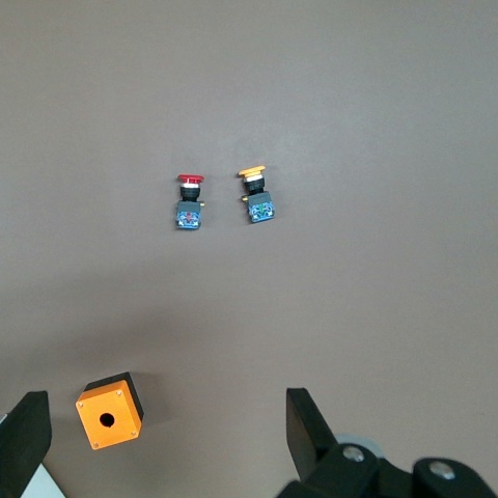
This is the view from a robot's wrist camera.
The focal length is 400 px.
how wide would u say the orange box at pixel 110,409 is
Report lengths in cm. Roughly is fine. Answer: About 9 cm.
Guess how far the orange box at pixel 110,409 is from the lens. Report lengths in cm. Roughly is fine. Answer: I'd say 57 cm.
